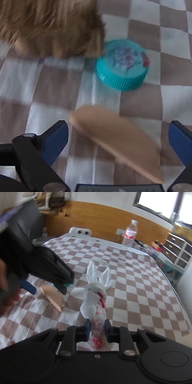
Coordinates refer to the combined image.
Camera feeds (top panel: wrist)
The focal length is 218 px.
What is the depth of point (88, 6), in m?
0.20
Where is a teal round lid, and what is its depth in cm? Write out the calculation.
Pixel: (122, 63)
Opposite edges: (103, 55), (145, 76)
Span in the image = sqrt((145 - 103)^2 + (76 - 55)^2) = 47 px
Physical span: about 4.2 cm
Distance = focal length * physical span / span in the image = 218 * 4.2 / 47 = 19.5 cm
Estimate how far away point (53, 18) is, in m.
0.19
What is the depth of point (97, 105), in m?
0.17
